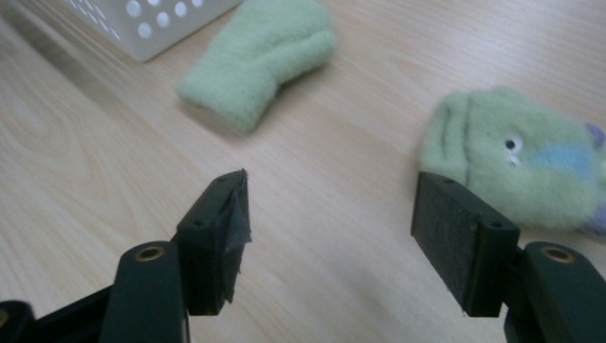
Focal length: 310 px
distance from camera to the surface at x=19, y=106 (centimeters) = 21
farther of the surface at x=359, y=192 and the surface at x=242, y=46 = surface at x=242, y=46
estimated 3D distance, the surface at x=242, y=46 to the surface at x=552, y=17 (centimeters) = 23
the surface at x=262, y=127 vs the surface at x=552, y=17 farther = surface at x=552, y=17
